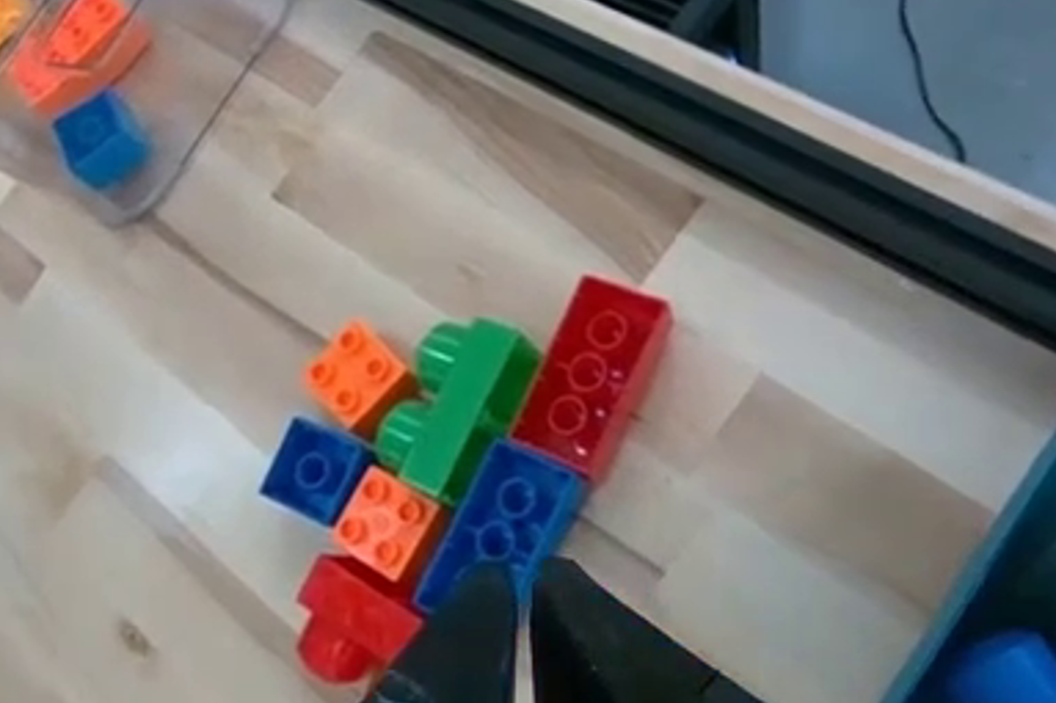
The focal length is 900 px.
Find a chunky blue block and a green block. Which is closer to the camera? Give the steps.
Chunky blue block: pixel (103, 139), depth ≈ 40.0 cm
Green block: pixel (475, 359), depth ≈ 30.6 cm
Comparison: 30.6 < 40.0
Answer: green block
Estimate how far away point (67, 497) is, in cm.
39.1
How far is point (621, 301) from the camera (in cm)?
30.6
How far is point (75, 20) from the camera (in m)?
0.422
